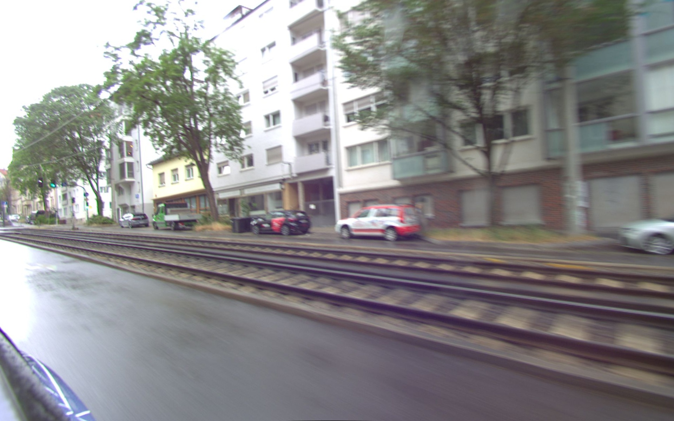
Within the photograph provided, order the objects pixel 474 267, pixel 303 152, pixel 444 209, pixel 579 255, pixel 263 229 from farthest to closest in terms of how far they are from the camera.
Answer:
1. pixel 303 152
2. pixel 263 229
3. pixel 444 209
4. pixel 579 255
5. pixel 474 267

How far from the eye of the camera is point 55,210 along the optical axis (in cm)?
7679

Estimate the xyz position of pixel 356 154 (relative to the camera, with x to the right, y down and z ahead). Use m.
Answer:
(1.64, -3.52, 23.06)

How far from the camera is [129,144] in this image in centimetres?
4685

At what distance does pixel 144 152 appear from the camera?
45.5 meters

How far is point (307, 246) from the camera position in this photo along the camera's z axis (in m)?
15.1

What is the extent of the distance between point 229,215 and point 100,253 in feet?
54.5

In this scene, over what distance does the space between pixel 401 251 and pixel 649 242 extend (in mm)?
7096

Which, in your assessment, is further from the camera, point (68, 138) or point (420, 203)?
point (68, 138)

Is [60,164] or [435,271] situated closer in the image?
[435,271]

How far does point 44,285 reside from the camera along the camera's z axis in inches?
313

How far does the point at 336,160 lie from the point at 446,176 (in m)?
7.89

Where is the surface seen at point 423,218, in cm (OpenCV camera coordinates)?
(446, 43, 1710)

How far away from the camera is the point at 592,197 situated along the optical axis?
14.6 m

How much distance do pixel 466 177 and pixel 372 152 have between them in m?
6.32

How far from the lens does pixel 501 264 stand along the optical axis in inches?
333

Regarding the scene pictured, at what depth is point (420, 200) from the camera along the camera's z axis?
19.9m

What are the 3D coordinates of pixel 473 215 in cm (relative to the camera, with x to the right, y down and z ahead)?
(725, 33, 1790)

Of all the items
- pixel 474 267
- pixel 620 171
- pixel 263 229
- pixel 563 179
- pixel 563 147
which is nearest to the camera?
pixel 474 267

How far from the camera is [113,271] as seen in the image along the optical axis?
9841 mm

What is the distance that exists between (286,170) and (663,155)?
20706 millimetres

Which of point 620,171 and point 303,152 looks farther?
point 303,152

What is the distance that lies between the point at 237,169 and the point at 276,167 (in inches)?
207
